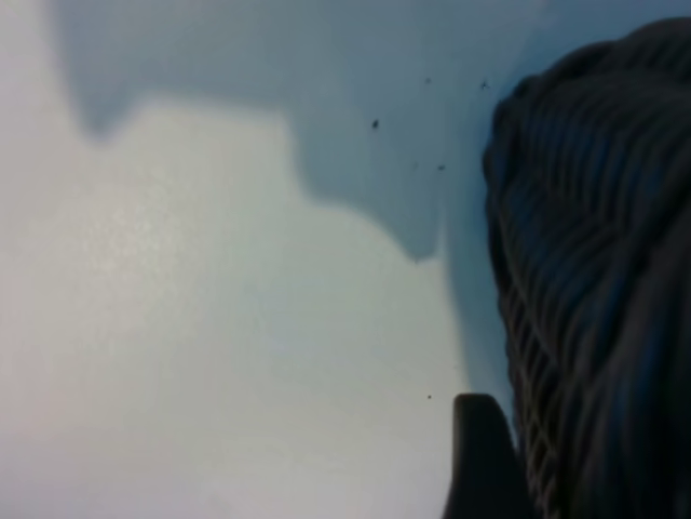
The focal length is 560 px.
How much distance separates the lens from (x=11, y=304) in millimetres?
145

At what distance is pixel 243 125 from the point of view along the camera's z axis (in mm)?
135

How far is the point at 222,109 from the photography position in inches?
5.22

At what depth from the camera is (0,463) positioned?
0.168m

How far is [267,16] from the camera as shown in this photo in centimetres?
12.5

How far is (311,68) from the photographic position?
0.132m

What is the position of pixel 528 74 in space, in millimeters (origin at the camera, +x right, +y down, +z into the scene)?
(45, -43, 142)

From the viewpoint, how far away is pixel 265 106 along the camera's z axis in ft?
0.440

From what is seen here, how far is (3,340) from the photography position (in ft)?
0.490

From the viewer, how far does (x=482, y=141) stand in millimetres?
148
